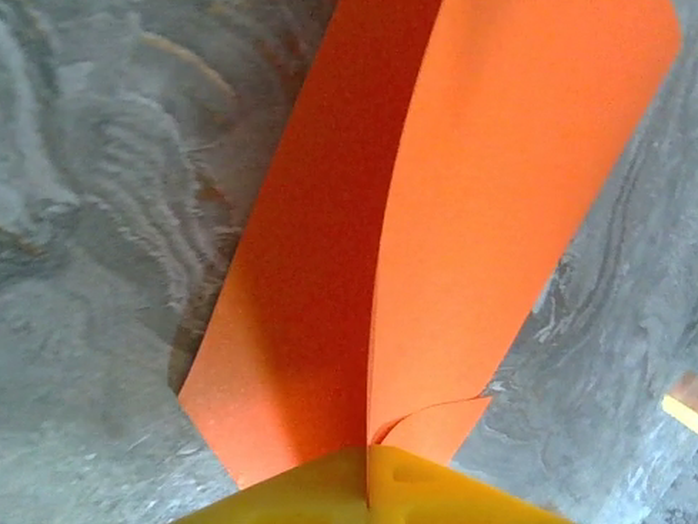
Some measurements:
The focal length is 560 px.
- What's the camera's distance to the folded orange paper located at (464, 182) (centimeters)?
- 10.6 cm
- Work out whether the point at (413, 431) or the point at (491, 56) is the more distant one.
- the point at (413, 431)
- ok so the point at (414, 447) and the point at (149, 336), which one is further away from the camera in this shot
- the point at (414, 447)
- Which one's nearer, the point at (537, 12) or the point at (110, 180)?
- the point at (110, 180)
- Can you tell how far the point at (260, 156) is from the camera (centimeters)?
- 7.9 cm
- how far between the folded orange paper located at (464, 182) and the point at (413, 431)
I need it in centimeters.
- 6.9 cm
